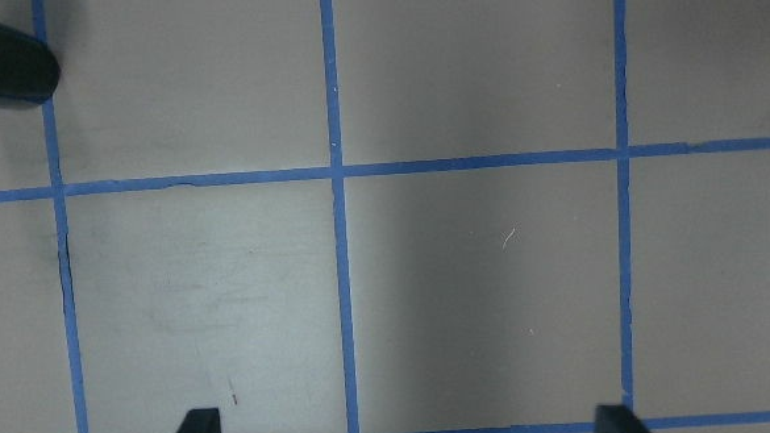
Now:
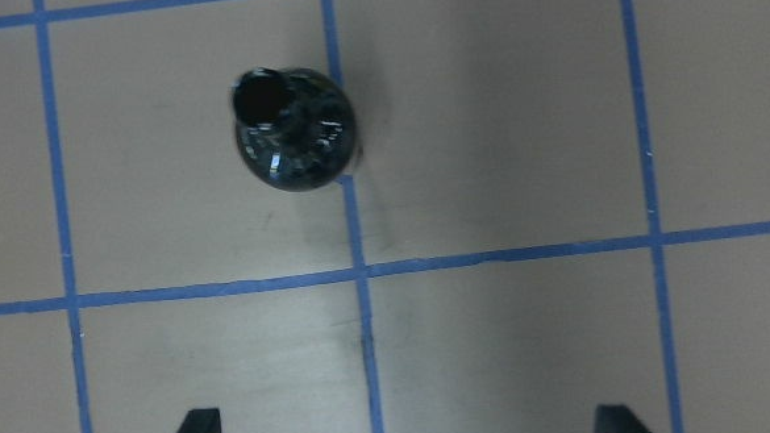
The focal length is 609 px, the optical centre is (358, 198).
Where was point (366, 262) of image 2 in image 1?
[63, 181]
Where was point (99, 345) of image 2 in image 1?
out of view
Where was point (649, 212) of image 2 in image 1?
[332, 145]
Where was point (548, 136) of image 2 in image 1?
[239, 67]
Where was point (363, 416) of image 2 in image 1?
[59, 325]
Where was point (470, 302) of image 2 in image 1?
[161, 223]
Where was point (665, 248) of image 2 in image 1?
[345, 180]
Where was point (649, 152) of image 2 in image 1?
[335, 87]
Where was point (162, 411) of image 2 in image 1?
out of view
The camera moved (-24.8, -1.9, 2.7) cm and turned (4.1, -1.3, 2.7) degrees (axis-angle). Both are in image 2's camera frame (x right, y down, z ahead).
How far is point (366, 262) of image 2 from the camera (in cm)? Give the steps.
Same point in image 1: (63, 181)
Lens distortion: small
Corrected for the turn = (63, 181) rotated by (-4.1, 1.3, -2.7) degrees = (80, 238)
Shift in x = 80 − 366 = -286 px
Pixels from centre = 80 − 358 = -278 px
Depth = (focal length × move right − pixels from centre × move ahead) ÷ shift = (609 × (-24.8) − (-278) × 2.7) ÷ (-286) = (-15103.2 − (-750.6)) ÷ (-286) = -14352.6 ÷ (-286) = 50.2 cm
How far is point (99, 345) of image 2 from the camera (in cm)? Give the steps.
Same point in image 1: out of view, so can't triangulate
Depth by eye ≈ 50.7 cm
